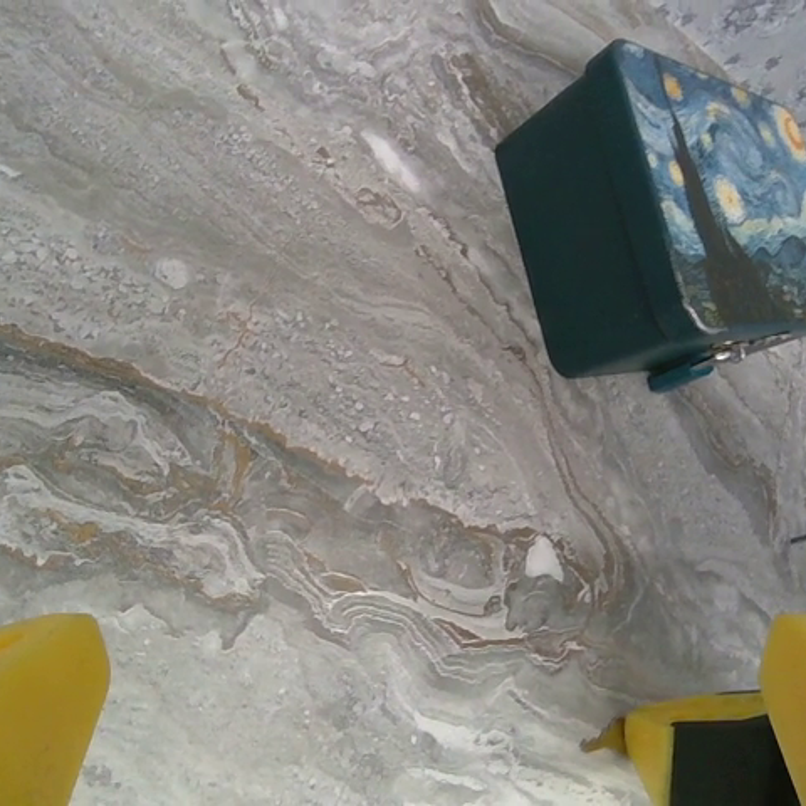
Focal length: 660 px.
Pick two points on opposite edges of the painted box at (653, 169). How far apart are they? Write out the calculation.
Actual size ≈ 15.5 cm
Opposite edges: (613, 42), (715, 365)
Apparent size = √((715 - 613)² + (365 - 42)²) = 339 px
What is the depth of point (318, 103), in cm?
26.5
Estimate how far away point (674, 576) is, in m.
0.321
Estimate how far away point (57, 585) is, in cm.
17.1
